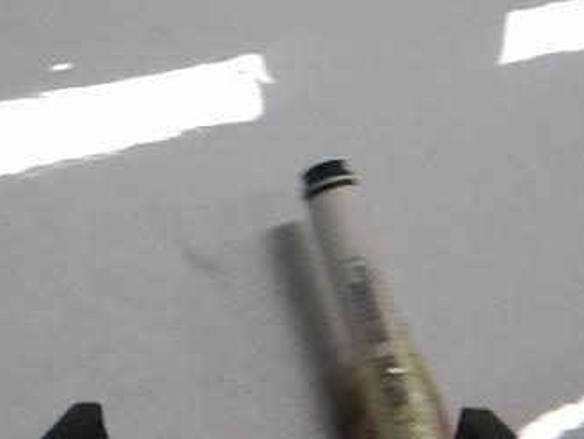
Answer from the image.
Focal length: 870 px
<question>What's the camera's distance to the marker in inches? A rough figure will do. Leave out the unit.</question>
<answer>9</answer>
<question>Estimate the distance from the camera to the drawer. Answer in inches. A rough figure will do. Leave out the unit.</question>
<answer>No drawer visible.</answer>
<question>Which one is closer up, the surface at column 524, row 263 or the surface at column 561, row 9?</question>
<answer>surface at column 524, row 263</answer>
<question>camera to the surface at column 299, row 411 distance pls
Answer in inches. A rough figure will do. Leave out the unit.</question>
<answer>10</answer>
